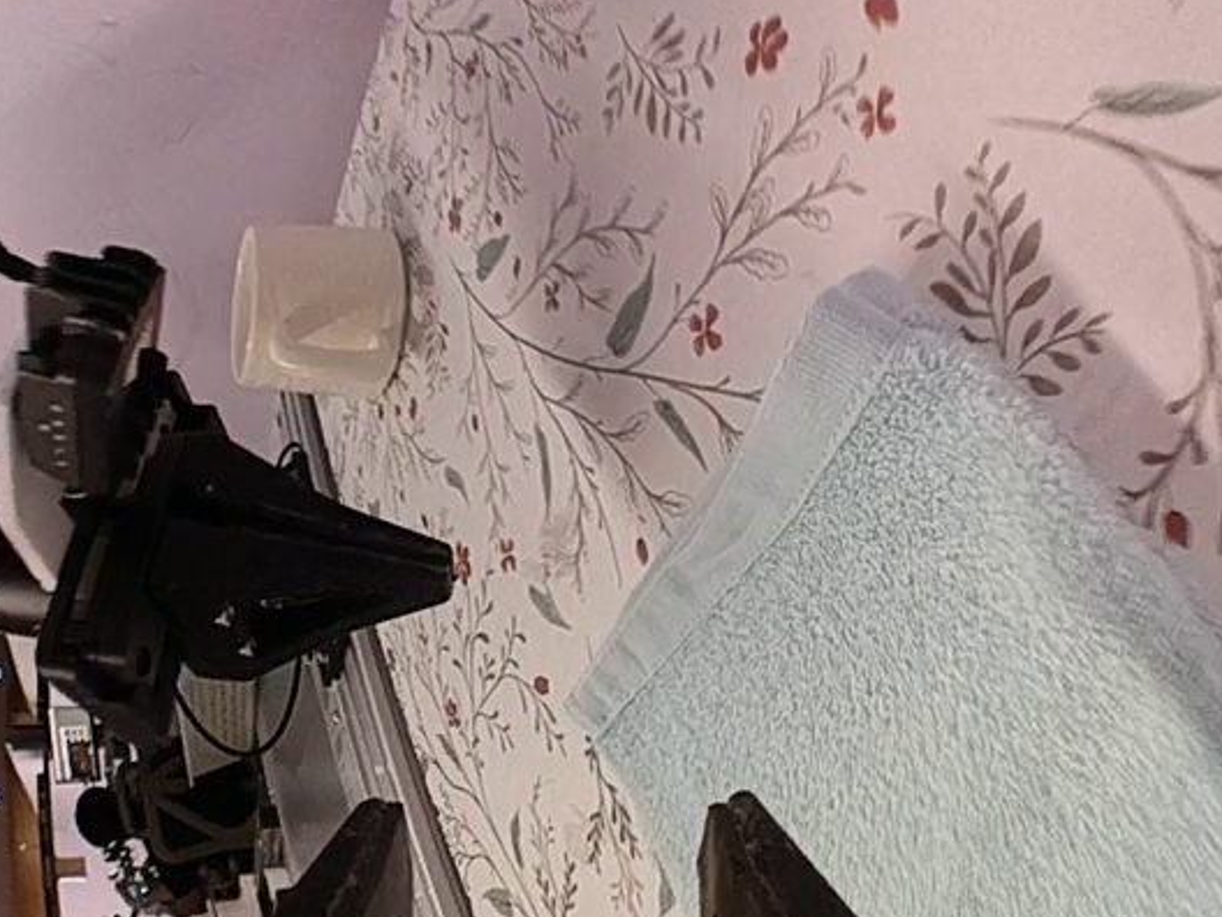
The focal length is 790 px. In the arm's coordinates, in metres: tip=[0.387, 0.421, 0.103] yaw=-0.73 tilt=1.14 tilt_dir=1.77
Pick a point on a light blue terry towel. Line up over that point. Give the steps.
Light blue terry towel: pixel (915, 635)
Going straight down, the gripper lands at: (913, 723)
Gap right in the picture ≈ 0.001 m
Gap up in the picture ≈ 0.017 m
Picture right, in the arm's axes = (cos(yaw), sin(yaw)) = (cos(-0.73), sin(-0.73)) = (0.745, -0.667)
Picture up, in the arm's axes = (-sin(yaw), cos(yaw)) = (0.667, 0.745)
Move = gap right × picture right + gap up × picture up = 0.001 × (0.745, -0.667) + 0.017 × (0.667, 0.745) = (0.012, 0.012) m
New position = tip + move = (0.387, 0.421) + (0.012, 0.012) = (0.399, 0.433) m
Distance to move = √(0.012² + 0.012²) = 0.017 m
Lined up before the move (within 0.02 m)? 0.017 < 0.02, so yes
